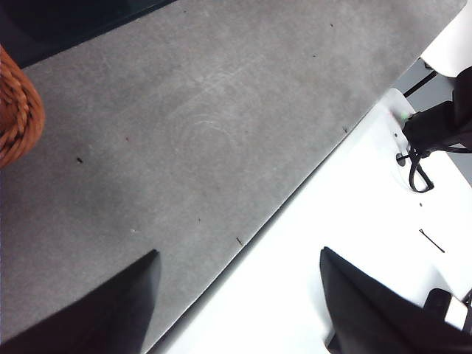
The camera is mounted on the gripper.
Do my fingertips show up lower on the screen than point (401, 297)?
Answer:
no
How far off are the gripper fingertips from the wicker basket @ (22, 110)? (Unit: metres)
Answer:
0.175
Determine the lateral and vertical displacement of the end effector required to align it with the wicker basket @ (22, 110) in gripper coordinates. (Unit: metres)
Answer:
left: 0.136, up: 0.037
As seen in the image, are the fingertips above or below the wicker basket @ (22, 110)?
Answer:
below
